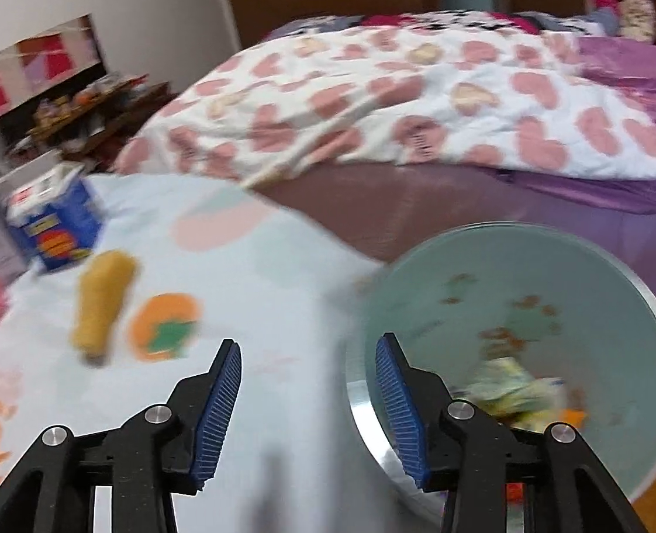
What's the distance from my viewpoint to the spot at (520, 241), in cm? Around 25 centimetres.
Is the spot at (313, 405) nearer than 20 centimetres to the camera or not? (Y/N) Y.
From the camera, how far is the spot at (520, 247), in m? Around 0.26 metres.
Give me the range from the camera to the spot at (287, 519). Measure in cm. Around 12 centimetres.
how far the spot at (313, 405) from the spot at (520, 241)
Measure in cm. Around 20 centimetres.
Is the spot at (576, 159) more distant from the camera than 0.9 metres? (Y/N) N.
